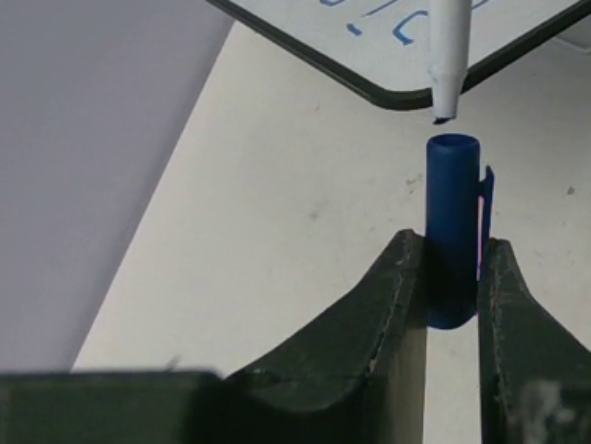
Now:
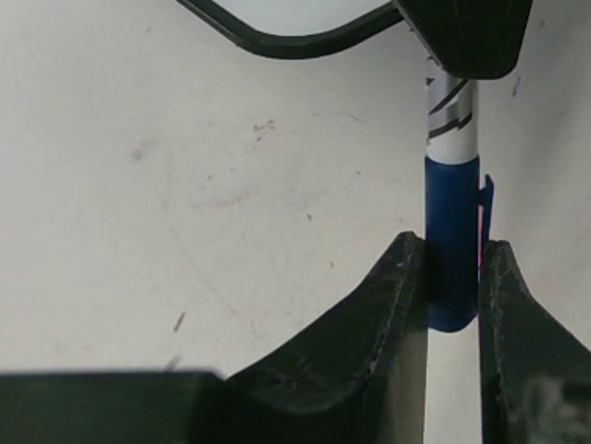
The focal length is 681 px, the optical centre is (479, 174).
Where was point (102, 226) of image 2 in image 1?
[287, 278]
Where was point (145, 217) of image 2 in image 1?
[320, 268]
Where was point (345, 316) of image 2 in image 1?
on the gripper
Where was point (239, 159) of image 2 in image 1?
[394, 211]
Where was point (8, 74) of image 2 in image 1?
[212, 158]
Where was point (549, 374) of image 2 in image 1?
on the gripper
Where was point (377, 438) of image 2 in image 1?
on the gripper
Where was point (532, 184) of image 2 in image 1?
out of view
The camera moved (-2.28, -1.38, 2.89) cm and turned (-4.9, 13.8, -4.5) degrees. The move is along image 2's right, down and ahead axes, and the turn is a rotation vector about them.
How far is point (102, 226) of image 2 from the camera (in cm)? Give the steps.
In image 1: (287, 278)
Lens distortion: small
With the camera's turn undone = (287, 278) rotated by (4.9, -13.8, 4.5) degrees = (90, 203)
Disparity in y = 203 − 226 = -23 px
Pixels from centre = 203 − 174 = 29 px
Depth = (focal length × move down − pixels from centre × move ahead) / disparity = (681 × (-1.38) − 29 × 2.89) / (-23) = (-939.78 − 83.81) / (-23) = -1023.59 / (-23) = 44.5 cm
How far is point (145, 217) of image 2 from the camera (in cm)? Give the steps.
In image 1: (320, 268)
Lens distortion: small
With the camera's turn undone = (320, 268) rotated by (4.9, -13.8, 4.5) degrees = (130, 194)
Disparity in y = 194 − 217 = -23 px
Pixels from centre = 194 − 174 = 20 px
Depth = (focal length × move down − pixels from centre × move ahead) / disparity = (681 × (-1.38) − 20 × 2.89) / (-23) = (-939.78 − 57.8) / (-23) = -997.58 / (-23) = 43.4 cm
